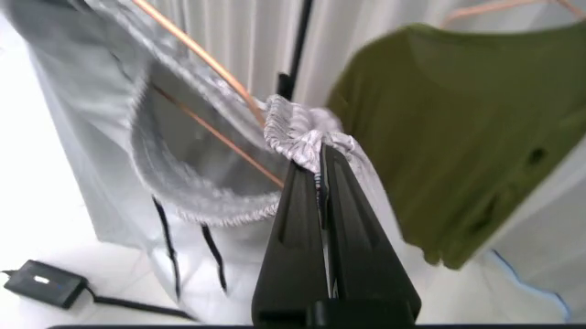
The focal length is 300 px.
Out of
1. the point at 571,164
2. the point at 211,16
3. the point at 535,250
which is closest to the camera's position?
the point at 571,164

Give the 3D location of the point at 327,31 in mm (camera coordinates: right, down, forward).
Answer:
(157, -552, 1231)

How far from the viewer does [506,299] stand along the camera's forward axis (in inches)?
46.15

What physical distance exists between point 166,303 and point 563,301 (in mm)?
1545

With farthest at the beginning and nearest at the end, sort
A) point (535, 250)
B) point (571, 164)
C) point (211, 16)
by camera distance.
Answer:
point (211, 16) > point (535, 250) > point (571, 164)

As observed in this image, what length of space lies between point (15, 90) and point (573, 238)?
8.285ft

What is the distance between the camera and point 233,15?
59.27 inches

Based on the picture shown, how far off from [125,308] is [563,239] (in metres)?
1.53

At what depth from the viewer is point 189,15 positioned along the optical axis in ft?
5.56

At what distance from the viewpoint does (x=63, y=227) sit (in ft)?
3.56

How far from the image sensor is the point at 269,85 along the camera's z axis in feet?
5.50

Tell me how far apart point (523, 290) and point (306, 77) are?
1.32 m

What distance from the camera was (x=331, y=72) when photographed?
53.30 inches

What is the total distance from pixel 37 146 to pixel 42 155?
0.07 meters

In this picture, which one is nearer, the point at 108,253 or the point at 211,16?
the point at 108,253

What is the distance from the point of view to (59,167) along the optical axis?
124.7cm

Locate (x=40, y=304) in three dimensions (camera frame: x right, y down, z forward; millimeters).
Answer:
(-781, 446, 914)

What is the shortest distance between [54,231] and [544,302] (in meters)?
1.93

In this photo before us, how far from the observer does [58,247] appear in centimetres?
103.6

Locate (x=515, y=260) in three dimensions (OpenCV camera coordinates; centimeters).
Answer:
(94.6, 40.6, 121.2)

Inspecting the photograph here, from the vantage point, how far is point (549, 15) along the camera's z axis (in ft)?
2.53

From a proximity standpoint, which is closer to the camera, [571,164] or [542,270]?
[571,164]

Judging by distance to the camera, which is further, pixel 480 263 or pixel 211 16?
pixel 211 16
